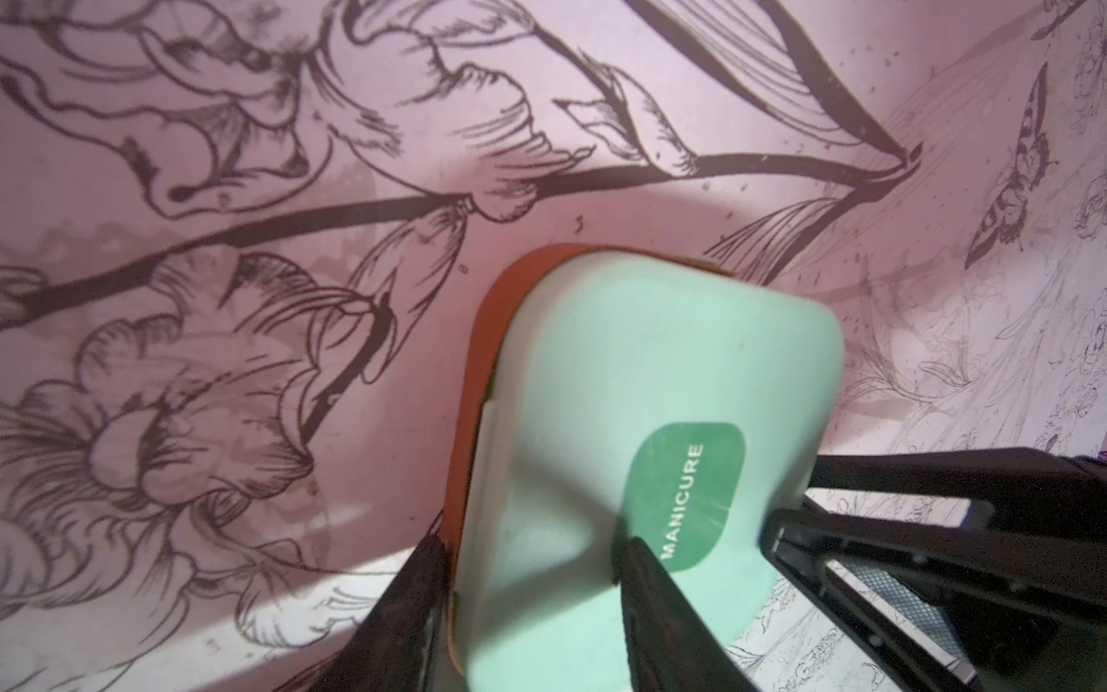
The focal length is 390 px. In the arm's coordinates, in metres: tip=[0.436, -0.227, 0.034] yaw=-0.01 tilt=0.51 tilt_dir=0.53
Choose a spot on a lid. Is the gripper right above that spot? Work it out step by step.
Lid: at (647, 373)
Where the gripper would land: (534, 559)
Gap right in the image ~ 0.021 m
Gap up in the image ~ 0.045 m
Image right, in the arm's axes = (cos(yaw), sin(yaw)) = (cos(-0.01), sin(-0.01)) = (1.000, -0.010)
Image up, in the arm's axes = (-sin(yaw), cos(yaw)) = (0.010, 1.000)
Move = gap right * image right + gap up * image up = 0.021 * (1.000, -0.010) + 0.045 * (0.010, 1.000) = (0.021, 0.045) m
Target = tip + move = (0.436, -0.227) + (0.021, 0.045) = (0.457, -0.182) m
Distance to move = sqrt(0.021**2 + 0.045**2) = 0.050 m
Lined up (within 0.02 m)? 0.050 >= 0.02, so no
